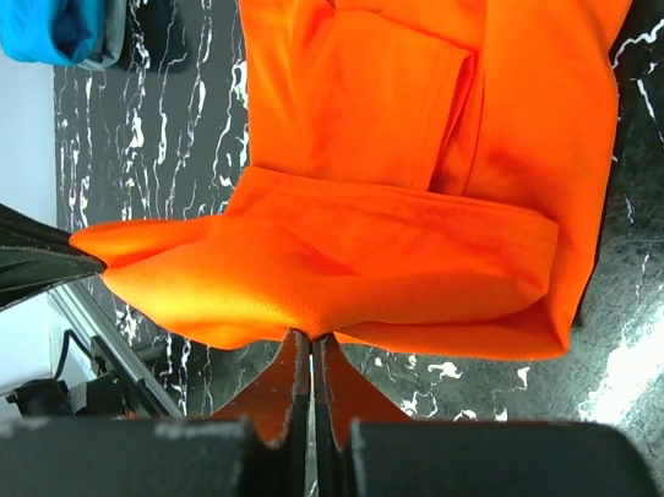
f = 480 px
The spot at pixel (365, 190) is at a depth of 12 in.
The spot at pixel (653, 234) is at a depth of 8 in.
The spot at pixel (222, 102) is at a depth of 16 in.
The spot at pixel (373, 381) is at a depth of 4 in.
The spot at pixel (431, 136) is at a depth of 11 in.
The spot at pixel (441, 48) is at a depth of 10 in.
